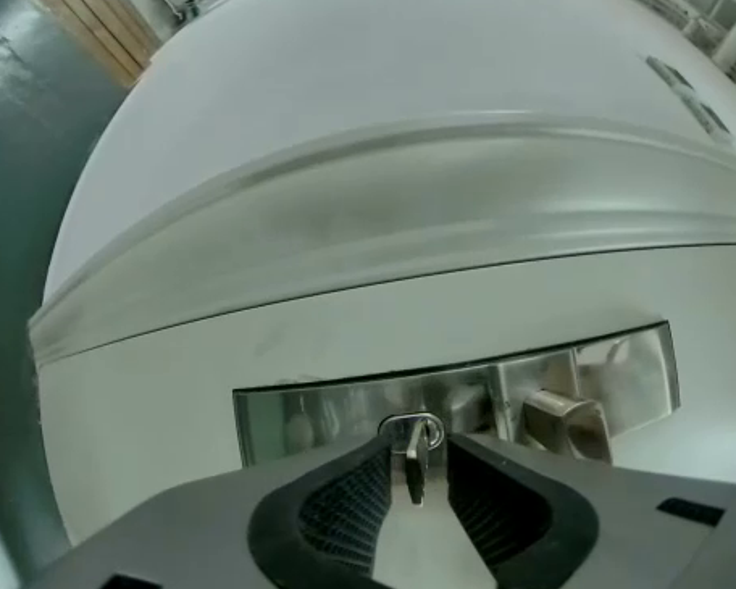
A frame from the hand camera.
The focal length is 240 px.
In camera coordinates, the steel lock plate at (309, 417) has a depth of 14.6 cm.
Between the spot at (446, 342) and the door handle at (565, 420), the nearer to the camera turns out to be the door handle at (565, 420).
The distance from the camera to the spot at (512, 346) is 12.6 cm.
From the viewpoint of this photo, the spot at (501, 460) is 5.7 cm away.
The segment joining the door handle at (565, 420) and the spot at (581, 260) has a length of 12.0 cm.
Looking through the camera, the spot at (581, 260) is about 12.7 cm away.
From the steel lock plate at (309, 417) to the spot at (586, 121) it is 30.2 cm.
